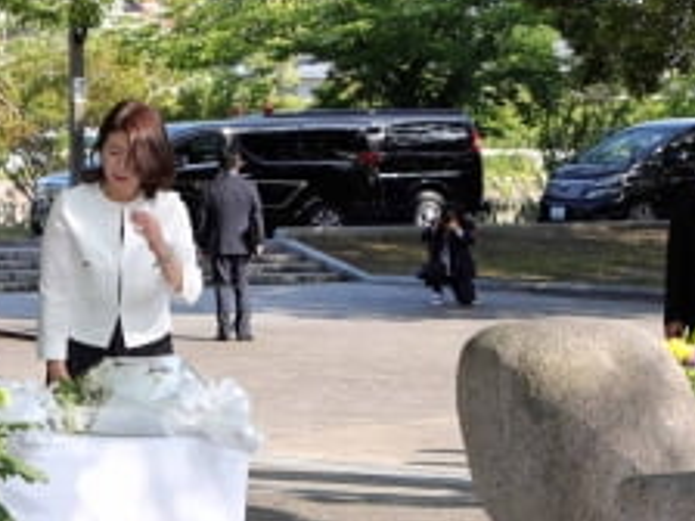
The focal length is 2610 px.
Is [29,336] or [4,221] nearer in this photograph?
[29,336]

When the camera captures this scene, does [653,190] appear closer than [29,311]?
No

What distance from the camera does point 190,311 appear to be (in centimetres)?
2662

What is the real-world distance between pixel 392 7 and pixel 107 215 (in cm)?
4003

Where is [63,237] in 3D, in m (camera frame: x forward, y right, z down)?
(8.41, -0.92, -0.08)

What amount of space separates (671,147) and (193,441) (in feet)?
101

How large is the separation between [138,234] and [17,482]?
1.07 meters

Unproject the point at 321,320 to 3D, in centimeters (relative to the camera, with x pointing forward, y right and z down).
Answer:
(2567, -26, 60)

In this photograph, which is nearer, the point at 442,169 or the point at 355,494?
the point at 355,494

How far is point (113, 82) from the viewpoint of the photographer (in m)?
55.0

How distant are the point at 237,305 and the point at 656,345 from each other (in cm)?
1664

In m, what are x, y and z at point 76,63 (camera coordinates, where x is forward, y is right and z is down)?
(26.92, -2.81, -2.04)

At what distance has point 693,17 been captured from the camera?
1224 inches

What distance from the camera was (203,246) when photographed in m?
24.1

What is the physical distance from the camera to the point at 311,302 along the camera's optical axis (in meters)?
28.1

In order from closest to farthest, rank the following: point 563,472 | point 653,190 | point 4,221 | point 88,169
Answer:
1. point 563,472
2. point 88,169
3. point 653,190
4. point 4,221

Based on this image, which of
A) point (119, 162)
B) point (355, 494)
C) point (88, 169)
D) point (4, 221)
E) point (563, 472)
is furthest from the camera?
point (4, 221)

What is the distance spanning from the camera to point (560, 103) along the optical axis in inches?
1945

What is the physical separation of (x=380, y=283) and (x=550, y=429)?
24251 mm

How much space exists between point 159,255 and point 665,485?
347 cm

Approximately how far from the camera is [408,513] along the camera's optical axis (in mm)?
12355

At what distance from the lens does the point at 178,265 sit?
837cm

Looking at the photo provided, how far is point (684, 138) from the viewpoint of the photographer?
38.4 meters
